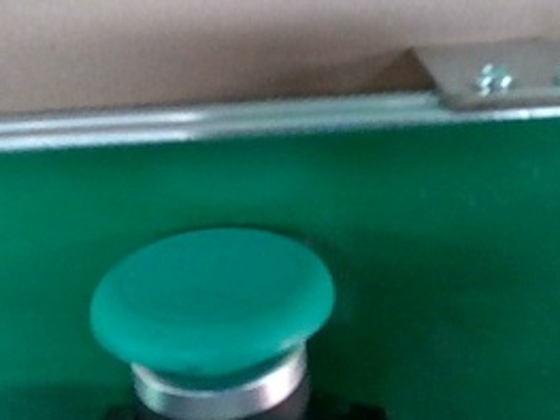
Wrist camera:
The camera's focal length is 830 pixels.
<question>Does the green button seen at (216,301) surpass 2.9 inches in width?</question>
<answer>no</answer>
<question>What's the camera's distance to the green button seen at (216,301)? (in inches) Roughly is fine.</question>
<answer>The distance from the camera to the green button seen at (216,301) is 5 inches.</answer>
